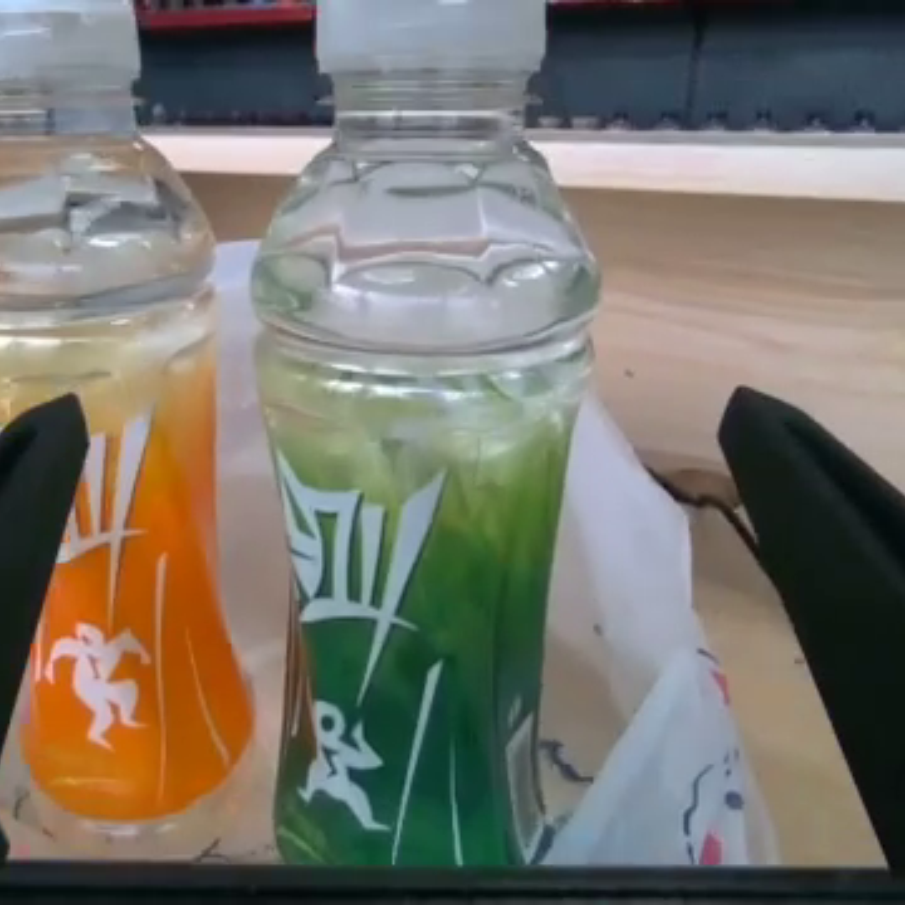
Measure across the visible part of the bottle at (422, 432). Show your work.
True size ≈ 5.7 cm
Opposite edges: (270, 432), (569, 432)
Size in pixels = 569 - 270 = 299 px
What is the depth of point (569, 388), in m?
0.153
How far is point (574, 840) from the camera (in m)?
0.207
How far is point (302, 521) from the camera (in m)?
0.165
